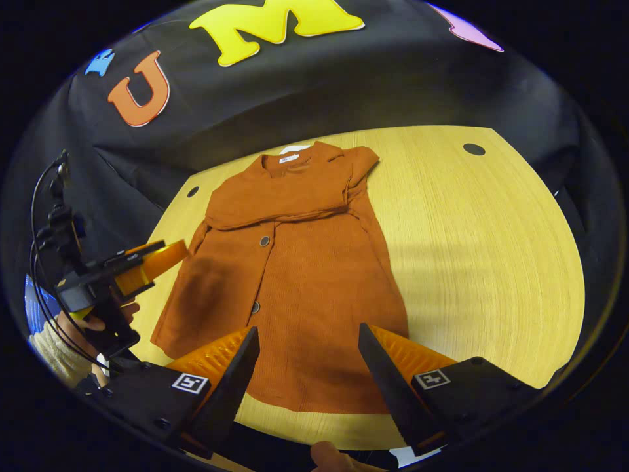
**Which one is more distant from the lens: the spot at pixel <325, 216> or the spot at pixel <428, 263>?**
spot at pixel <325, 216>

**I'd like the distance from the camera to the spot at pixel <239, 328>. I need it in centimeters.**
26.4

**Less than 35 cm between the lens and the spot at pixel <143, 240>? Return a boolean.**
False

